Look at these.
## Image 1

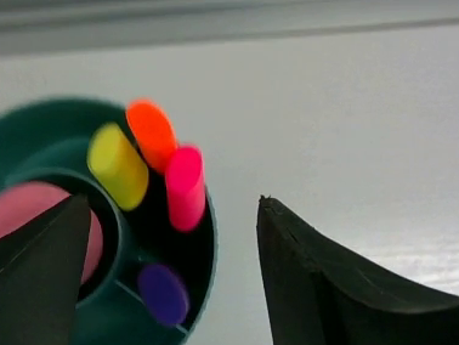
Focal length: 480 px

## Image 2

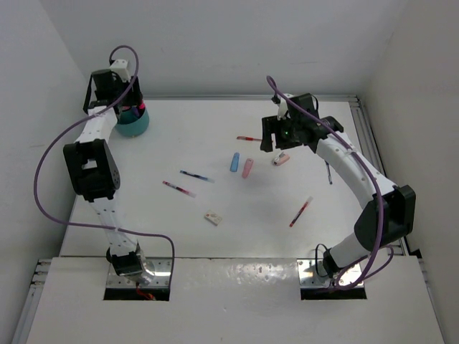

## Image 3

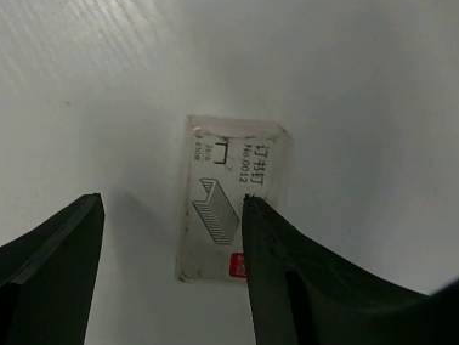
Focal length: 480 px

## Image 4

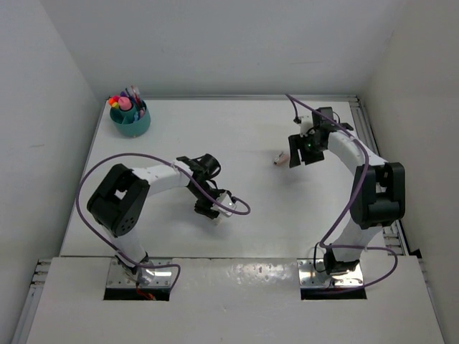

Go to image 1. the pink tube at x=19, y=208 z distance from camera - 16.8 cm.
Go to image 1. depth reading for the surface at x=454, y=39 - 37.3 cm.
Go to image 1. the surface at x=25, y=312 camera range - 9.2 cm.
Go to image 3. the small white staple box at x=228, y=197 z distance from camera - 15.3 cm.
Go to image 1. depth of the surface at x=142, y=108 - 20.8 cm.
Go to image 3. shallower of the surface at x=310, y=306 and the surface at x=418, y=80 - The surface at x=310, y=306.
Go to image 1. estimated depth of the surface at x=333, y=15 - 38.6 cm.
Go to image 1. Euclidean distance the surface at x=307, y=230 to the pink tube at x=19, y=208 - 10.8 cm.
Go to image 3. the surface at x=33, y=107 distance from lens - 15.3 cm.
